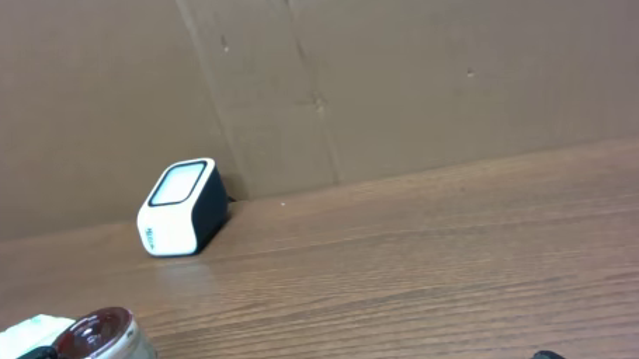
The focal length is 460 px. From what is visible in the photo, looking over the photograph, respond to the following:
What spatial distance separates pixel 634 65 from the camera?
501 mm

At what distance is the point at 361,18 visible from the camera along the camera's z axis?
21.50 inches

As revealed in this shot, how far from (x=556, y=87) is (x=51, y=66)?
70.0 centimetres

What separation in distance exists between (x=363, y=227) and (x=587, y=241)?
223 millimetres

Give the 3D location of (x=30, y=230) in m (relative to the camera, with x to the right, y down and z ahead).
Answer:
(-0.578, 0.102, 0.883)

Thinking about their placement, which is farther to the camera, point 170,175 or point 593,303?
point 170,175

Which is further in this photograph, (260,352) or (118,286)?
(118,286)

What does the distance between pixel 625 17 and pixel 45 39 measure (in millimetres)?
746

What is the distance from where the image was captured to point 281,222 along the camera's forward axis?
1.951ft

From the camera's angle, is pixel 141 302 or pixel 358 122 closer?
pixel 141 302

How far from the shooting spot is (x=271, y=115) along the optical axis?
631 millimetres

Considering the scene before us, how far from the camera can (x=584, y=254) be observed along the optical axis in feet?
1.24

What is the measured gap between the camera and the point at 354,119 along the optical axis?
0.60 m

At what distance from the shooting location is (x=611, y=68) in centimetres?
50.7

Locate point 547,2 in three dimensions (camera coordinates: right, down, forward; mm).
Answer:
(239, -187, 495)

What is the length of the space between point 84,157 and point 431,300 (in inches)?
24.91

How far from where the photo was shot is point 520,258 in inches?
15.60

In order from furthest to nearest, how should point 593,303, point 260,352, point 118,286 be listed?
point 118,286 > point 260,352 > point 593,303

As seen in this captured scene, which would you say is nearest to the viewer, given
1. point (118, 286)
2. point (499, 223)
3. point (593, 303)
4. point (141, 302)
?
point (593, 303)

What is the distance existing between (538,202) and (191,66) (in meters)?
0.47

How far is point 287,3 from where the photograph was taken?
0.56 meters

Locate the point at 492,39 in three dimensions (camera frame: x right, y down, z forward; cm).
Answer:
(19.3, -15.6, 52.3)

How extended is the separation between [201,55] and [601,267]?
1.696 ft
